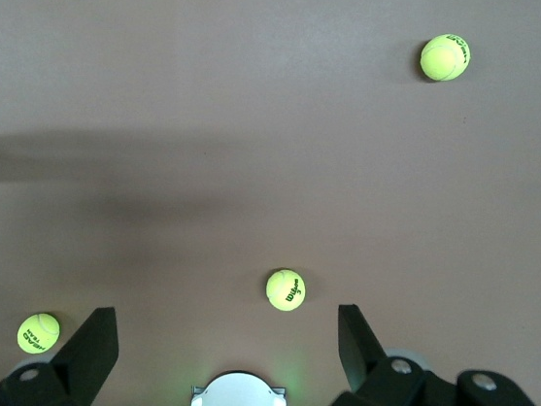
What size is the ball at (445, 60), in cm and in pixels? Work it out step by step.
True span ≈ 6.5 cm
Edges: (445, 34), (445, 80)
Span in pixels = 80 - 34 = 46 px
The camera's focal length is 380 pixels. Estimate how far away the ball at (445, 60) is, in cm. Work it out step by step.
Depth = focal length * true span / span in pixels = 380 * 6.5 / 46 = 53.7 cm
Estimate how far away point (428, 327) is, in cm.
71.1
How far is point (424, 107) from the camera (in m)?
0.612
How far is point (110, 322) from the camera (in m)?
0.142
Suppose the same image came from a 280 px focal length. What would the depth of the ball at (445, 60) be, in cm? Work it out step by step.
Depth = focal length * true span / span in pixels = 280 * 6.5 / 46 = 39.6 cm
